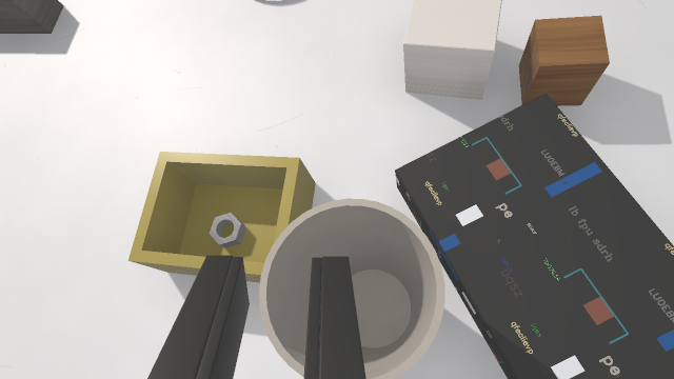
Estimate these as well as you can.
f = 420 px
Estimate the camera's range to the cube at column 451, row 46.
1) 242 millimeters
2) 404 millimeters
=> 1)
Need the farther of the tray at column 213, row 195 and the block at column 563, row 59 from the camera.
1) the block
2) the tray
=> 2)
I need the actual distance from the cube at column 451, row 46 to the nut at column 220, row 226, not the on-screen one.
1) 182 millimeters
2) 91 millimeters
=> 1)
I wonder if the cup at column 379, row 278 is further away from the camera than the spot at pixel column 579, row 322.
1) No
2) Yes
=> 2)
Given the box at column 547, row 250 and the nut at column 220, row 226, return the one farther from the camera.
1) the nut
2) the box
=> 1)
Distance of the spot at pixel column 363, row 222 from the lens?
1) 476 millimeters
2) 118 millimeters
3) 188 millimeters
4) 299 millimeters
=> 3)
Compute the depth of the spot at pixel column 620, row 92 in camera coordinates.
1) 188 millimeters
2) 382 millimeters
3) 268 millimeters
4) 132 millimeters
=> 3)
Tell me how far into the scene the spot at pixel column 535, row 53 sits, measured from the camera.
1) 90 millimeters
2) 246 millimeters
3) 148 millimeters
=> 2)
